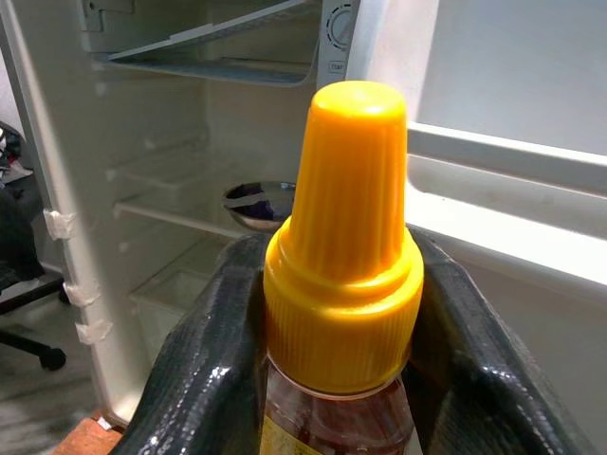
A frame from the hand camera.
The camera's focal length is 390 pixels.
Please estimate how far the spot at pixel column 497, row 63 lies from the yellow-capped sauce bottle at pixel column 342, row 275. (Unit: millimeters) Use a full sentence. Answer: The yellow-capped sauce bottle at pixel column 342, row 275 lies at a distance from the spot at pixel column 497, row 63 of about 186 millimetres.
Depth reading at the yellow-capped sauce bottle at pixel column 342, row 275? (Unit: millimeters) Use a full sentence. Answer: Looking through the camera, the yellow-capped sauce bottle at pixel column 342, row 275 is about 60 millimetres away.
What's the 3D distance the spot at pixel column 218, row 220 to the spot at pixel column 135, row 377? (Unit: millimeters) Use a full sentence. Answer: From the spot at pixel column 218, row 220 to the spot at pixel column 135, row 377 it is 407 millimetres.
